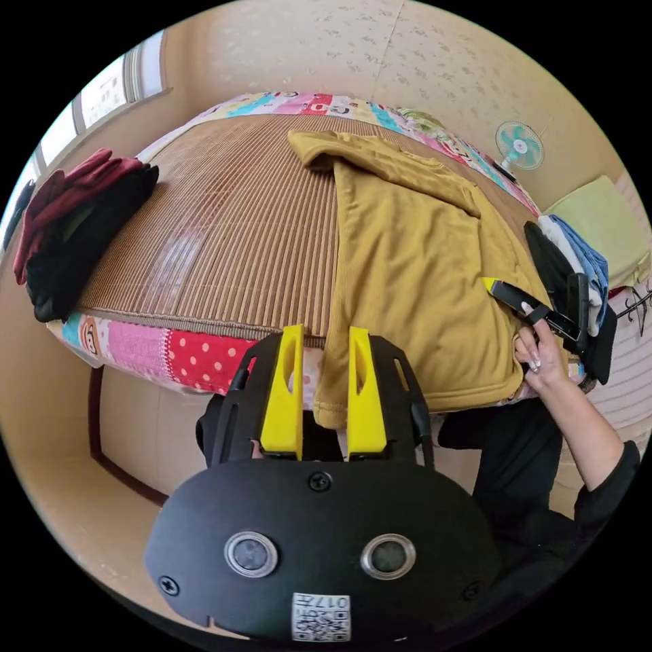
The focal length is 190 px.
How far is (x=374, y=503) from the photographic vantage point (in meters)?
0.040

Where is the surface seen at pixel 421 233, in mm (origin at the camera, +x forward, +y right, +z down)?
(205, 116, -124)

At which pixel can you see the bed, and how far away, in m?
(204, 223), 0.208 m

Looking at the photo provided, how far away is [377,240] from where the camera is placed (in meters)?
0.194

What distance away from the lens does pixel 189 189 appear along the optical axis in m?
0.238

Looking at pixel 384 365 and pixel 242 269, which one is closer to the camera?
pixel 384 365

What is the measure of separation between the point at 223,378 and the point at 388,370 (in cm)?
15.4

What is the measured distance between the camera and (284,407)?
0.242 feet

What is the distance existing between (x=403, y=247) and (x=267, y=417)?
21.3cm

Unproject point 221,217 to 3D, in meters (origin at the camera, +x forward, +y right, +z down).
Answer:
(0.212, -0.148, -0.158)

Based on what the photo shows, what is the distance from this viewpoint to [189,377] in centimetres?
16.6

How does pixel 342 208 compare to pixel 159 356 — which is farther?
pixel 342 208

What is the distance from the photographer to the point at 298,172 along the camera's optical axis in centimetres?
25.9

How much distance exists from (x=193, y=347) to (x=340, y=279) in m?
0.158

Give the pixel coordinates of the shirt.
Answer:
(414, 272)

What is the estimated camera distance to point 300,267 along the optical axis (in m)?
0.194

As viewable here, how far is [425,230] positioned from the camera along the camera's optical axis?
208 millimetres

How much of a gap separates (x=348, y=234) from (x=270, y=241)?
89 millimetres
